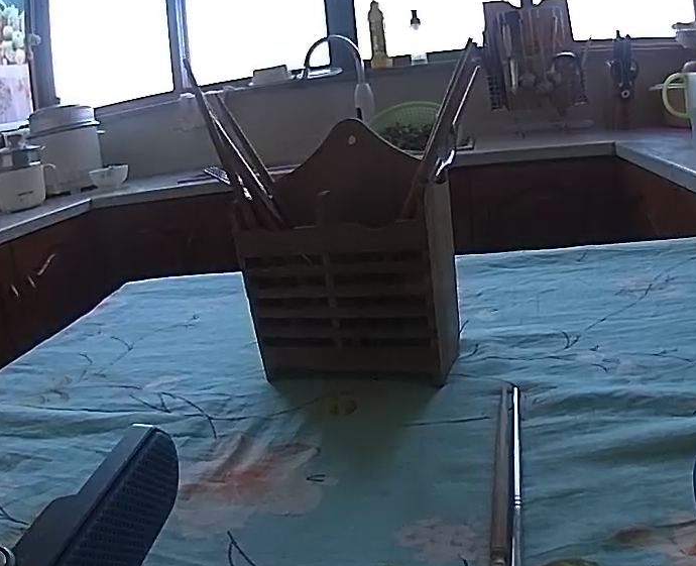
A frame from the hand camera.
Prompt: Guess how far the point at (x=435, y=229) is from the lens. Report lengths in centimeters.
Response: roughly 41.8 cm

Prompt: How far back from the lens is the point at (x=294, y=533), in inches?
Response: roughly 11.5 in

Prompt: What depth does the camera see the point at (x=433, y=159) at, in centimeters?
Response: roughly 41.7 cm

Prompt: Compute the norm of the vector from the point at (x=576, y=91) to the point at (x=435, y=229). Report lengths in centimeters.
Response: roughly 149.2 cm

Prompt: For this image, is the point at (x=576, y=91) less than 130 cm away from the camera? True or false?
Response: false

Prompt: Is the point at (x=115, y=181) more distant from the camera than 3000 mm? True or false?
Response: false

